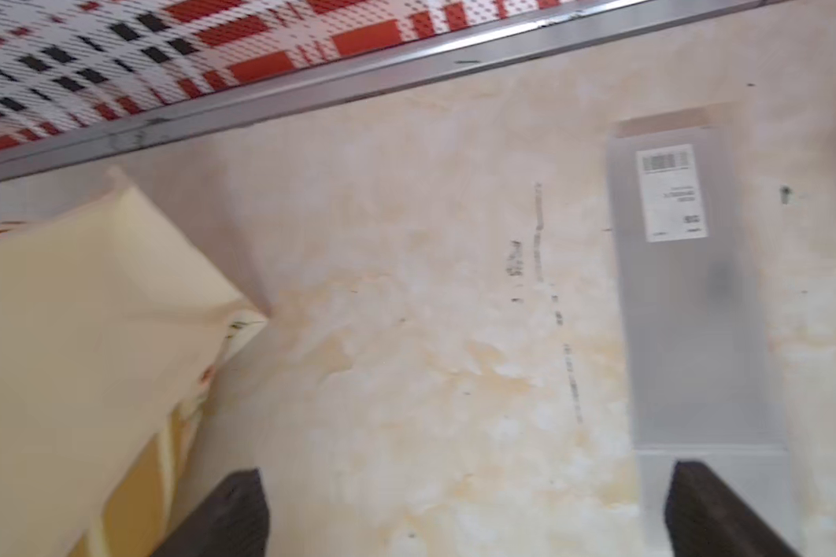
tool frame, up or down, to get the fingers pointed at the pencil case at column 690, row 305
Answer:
Down.
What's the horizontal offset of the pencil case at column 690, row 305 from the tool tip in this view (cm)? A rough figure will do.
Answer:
13 centimeters right.
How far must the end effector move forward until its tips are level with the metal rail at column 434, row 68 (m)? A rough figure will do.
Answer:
0.38 meters.
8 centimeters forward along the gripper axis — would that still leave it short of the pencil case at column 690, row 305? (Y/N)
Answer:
Y.
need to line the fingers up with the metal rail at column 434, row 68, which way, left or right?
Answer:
Left.
